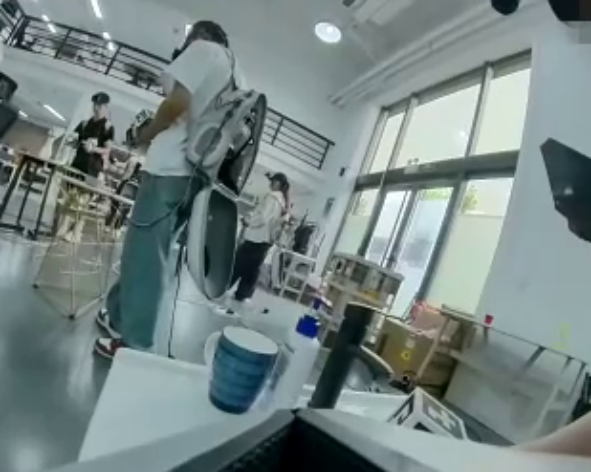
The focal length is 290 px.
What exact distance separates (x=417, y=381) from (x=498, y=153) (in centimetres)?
282.1

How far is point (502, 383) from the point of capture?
1.867 meters

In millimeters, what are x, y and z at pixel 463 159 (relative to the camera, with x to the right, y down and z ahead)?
(2244, -1063, 3544)

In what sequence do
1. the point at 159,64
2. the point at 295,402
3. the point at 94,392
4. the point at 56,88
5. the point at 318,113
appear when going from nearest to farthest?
the point at 295,402 → the point at 94,392 → the point at 56,88 → the point at 159,64 → the point at 318,113

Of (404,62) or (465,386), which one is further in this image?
(404,62)

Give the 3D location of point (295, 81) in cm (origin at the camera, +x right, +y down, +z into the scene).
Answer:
(0.7, -373.8, 659.4)

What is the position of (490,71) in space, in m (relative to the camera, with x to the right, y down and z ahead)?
(2.883, -2.522, 3.587)

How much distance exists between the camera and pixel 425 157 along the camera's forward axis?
4375 millimetres

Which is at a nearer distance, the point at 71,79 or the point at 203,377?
the point at 203,377

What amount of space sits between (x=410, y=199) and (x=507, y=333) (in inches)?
106.02

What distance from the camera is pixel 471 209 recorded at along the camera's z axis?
3.289 meters

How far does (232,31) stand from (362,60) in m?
2.969

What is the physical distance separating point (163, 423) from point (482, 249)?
352.6 cm

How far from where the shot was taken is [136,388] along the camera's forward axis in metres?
0.281

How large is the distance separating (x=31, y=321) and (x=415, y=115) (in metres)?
5.913

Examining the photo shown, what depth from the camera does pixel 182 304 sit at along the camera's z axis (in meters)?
2.255

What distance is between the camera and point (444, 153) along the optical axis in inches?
157.92

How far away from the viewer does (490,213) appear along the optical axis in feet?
9.913

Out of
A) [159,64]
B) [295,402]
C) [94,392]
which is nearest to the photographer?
[295,402]

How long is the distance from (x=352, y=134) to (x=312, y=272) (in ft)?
10.841

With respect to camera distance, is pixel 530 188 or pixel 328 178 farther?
pixel 328 178

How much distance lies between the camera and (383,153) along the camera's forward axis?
554.7 centimetres

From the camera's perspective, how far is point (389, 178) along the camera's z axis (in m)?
4.948
